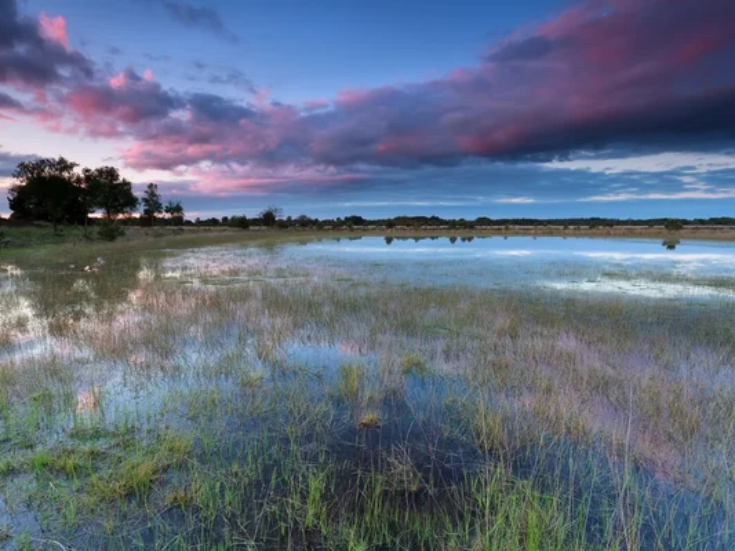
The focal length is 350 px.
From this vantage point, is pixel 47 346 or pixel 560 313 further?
pixel 560 313

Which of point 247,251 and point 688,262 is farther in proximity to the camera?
point 247,251

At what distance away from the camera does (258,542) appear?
3.54m

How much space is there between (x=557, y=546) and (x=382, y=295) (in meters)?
12.9

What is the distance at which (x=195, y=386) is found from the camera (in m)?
7.06

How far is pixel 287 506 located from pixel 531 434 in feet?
12.6

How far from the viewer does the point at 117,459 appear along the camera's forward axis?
4.70 meters

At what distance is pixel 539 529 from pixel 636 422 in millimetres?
3527

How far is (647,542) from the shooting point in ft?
12.3

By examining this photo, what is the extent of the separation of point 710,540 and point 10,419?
943 cm

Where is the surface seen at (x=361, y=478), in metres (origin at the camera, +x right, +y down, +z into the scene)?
(-0.08, 2.61, 4.53)

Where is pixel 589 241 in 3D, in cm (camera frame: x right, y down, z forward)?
(3728, -562, 6103)

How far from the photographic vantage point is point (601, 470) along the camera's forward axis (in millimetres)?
4818

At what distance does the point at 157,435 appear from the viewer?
5289 millimetres

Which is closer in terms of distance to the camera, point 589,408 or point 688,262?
point 589,408

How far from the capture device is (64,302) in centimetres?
1436

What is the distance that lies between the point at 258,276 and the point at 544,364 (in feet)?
60.1

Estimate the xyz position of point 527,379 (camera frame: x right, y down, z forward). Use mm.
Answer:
(3384, 2217, 7640)

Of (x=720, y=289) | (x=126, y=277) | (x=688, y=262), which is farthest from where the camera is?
(x=688, y=262)

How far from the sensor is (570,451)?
5.26 meters

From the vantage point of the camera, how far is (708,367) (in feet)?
27.2

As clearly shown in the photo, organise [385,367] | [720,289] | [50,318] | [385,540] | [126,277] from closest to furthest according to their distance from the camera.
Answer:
[385,540], [385,367], [50,318], [720,289], [126,277]

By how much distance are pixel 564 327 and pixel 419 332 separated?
4.67 metres
